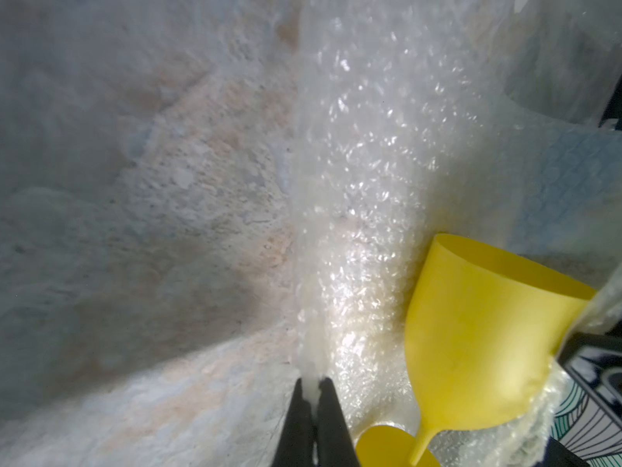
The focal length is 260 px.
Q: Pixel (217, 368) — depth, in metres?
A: 0.105 metres
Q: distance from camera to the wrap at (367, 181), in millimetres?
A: 107 millimetres
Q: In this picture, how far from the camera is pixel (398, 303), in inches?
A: 6.3 inches
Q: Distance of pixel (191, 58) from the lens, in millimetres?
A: 66 millimetres
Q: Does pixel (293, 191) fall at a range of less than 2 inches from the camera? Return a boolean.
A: false
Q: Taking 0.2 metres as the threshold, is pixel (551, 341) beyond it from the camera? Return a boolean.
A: false
